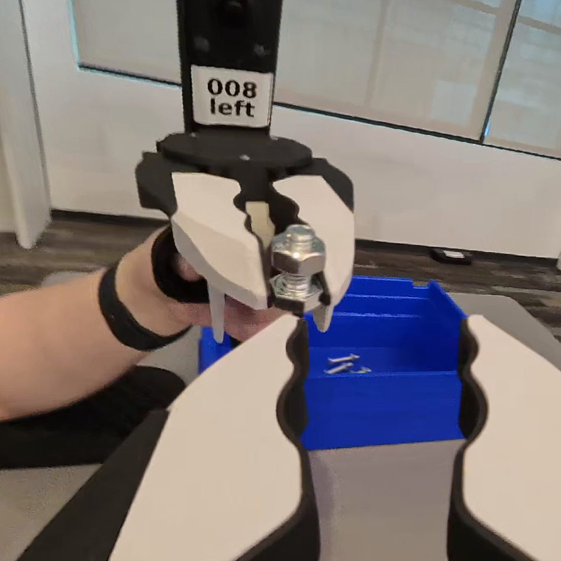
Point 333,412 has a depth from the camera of 42.7cm.
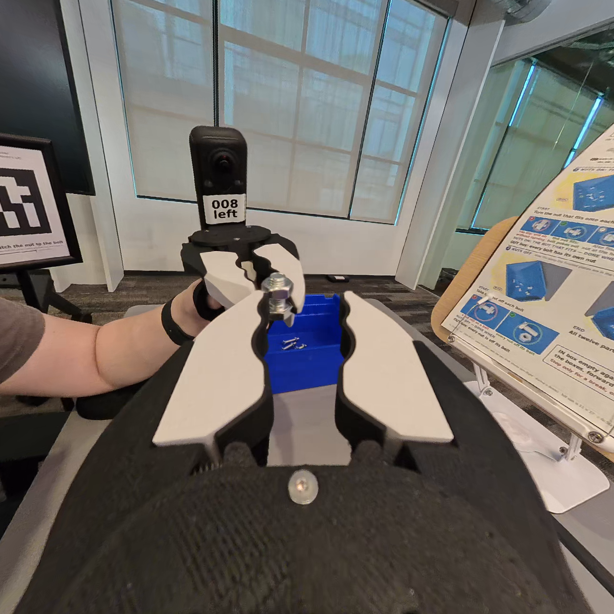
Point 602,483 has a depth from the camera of 38.1cm.
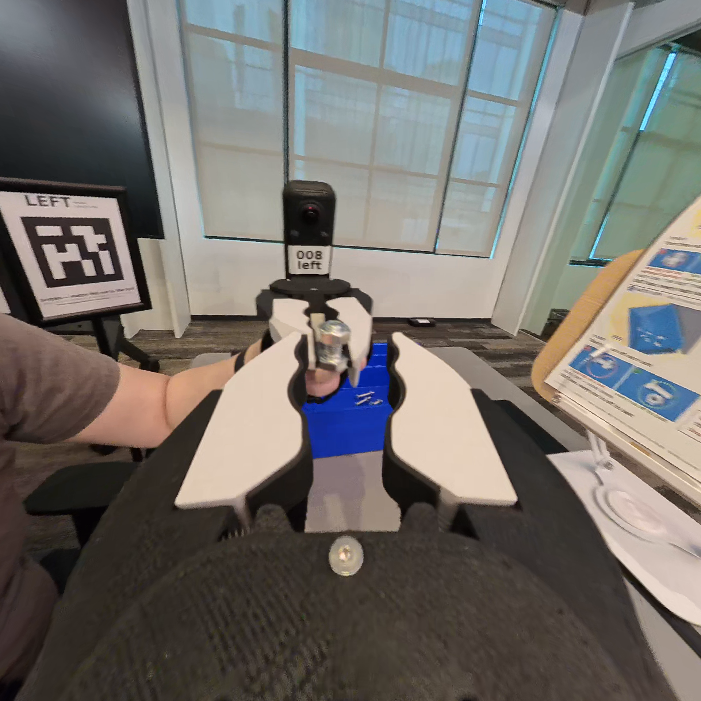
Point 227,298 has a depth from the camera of 278.5cm.
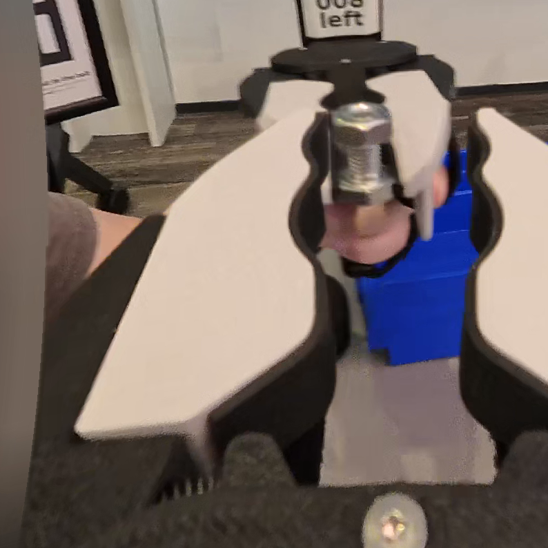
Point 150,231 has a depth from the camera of 9.8cm.
